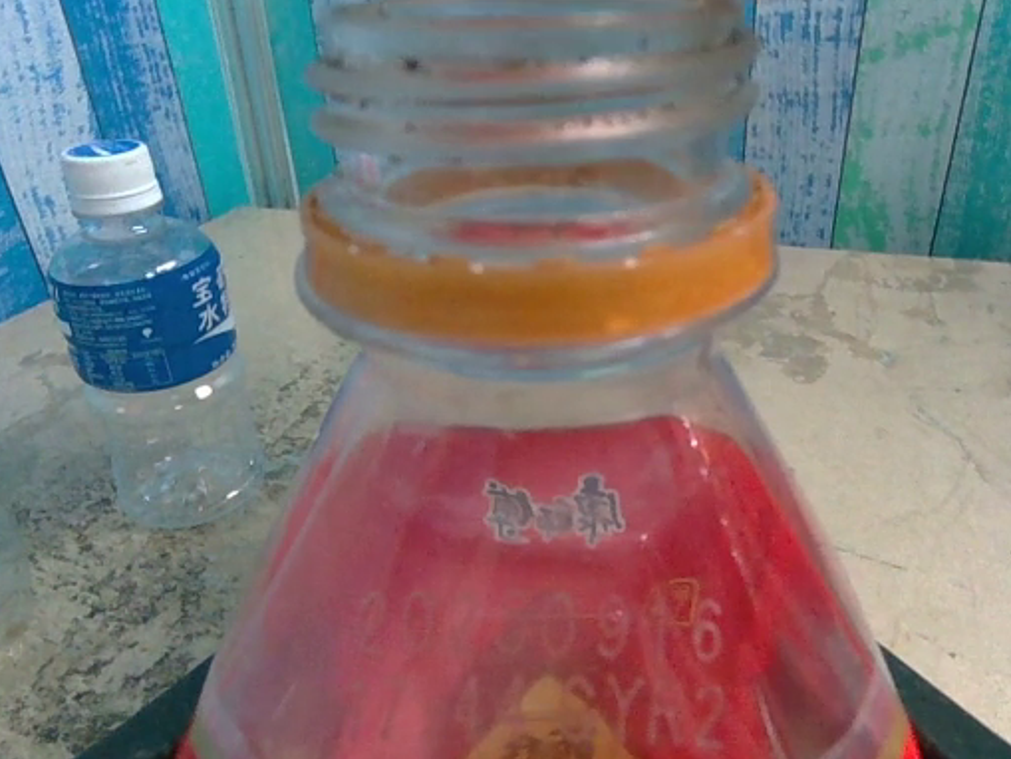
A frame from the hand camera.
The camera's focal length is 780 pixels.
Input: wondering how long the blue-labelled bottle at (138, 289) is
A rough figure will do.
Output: 163 millimetres
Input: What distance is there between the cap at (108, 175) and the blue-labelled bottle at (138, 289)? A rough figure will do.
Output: 41 millimetres
